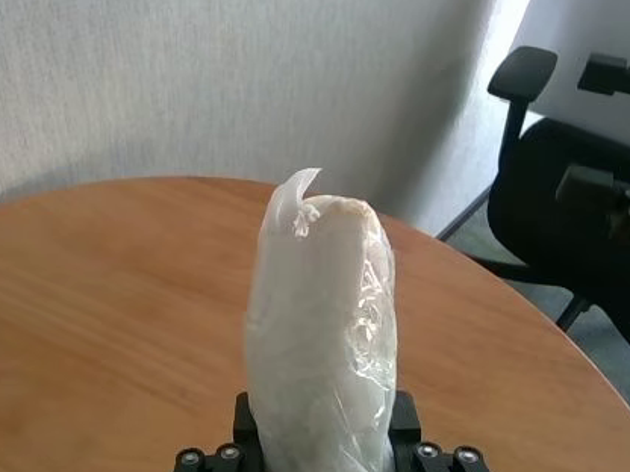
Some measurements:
d_depth(the point at <356, 133>, the point at <603, 454>) (centimeters) ... 59.9
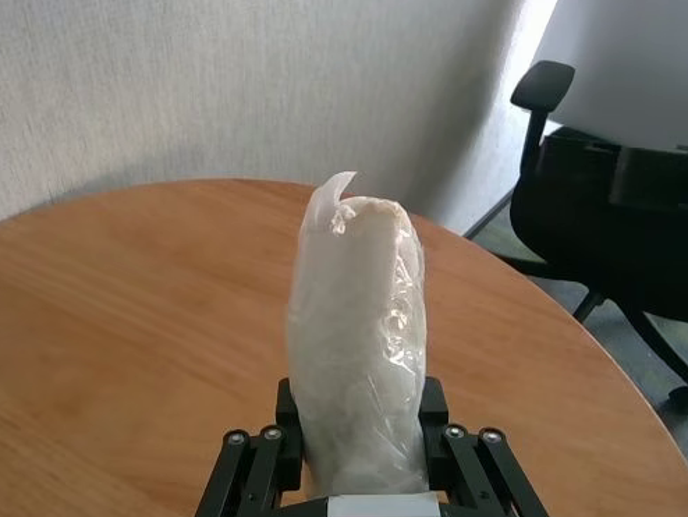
d_depth(the point at <279, 177>, the point at <442, 339>) (centimeters) ... 34.0
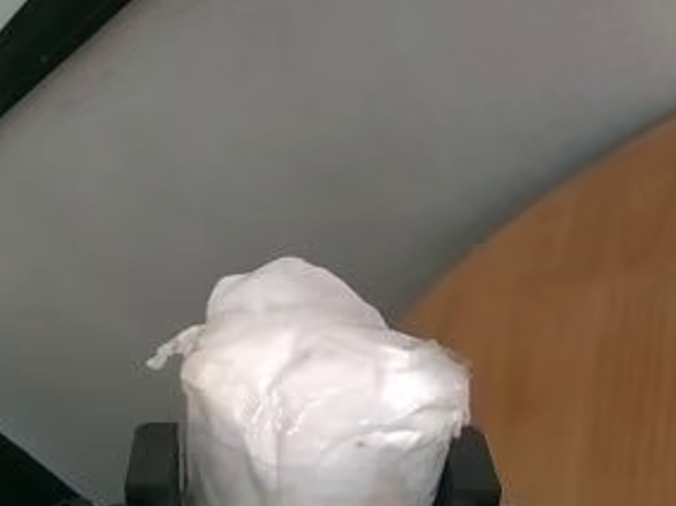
d_depth(the point at <94, 309>, the point at <493, 256>) (centimeters) ... 68.8
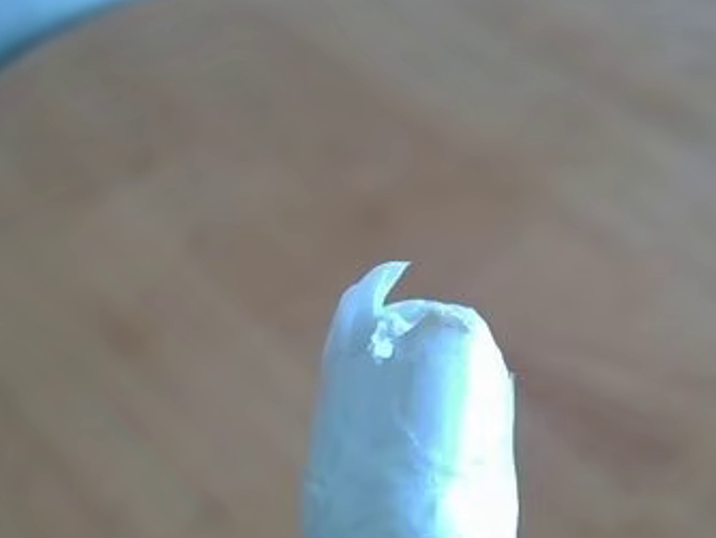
d_depth(the point at <695, 305>, the point at <316, 528>) (centimeters) ... 17.5
